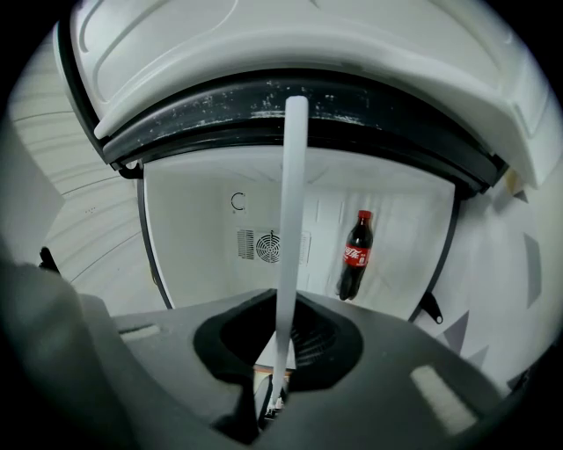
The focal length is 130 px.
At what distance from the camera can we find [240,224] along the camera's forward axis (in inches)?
14.05

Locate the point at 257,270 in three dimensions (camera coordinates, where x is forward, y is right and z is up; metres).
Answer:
(0.382, -0.075, -0.137)

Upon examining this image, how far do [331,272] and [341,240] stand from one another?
0.338 ft

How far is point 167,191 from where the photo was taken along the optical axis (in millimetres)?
169

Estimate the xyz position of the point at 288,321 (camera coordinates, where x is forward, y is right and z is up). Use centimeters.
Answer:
(7.9, 0.4, -6.6)

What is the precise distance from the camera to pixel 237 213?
1.150 feet

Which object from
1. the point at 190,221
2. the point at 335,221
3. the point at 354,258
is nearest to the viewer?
the point at 190,221

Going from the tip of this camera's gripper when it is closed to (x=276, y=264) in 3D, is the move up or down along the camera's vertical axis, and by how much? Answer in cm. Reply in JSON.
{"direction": "down", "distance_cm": 5.9}

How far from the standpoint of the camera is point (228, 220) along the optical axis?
14.08 inches

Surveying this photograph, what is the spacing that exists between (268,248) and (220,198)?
7.44 inches

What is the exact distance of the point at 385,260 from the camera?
22.8 cm

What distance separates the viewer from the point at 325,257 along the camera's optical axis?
0.35 metres

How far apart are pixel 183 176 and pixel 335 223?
0.35m

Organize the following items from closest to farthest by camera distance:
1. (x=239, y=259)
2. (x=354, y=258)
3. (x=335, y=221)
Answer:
(x=354, y=258), (x=335, y=221), (x=239, y=259)

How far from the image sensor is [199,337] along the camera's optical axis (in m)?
0.04

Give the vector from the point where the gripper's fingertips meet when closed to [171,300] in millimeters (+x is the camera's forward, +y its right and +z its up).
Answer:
(76, -197, -87)

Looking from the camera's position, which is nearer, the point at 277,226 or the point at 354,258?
the point at 354,258

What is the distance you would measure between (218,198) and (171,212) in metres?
0.15

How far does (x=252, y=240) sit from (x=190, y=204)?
186 mm

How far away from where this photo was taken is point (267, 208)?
0.34 meters

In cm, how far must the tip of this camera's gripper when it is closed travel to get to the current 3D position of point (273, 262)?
26.6

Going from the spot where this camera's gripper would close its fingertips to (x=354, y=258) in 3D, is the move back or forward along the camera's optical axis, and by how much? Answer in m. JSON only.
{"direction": "forward", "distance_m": 0.176}

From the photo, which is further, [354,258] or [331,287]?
[331,287]

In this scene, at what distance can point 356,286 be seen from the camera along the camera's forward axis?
11.92 inches

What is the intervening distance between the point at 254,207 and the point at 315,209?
15.7 centimetres

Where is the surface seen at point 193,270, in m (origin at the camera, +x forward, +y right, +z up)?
(0.243, -0.187, -0.097)
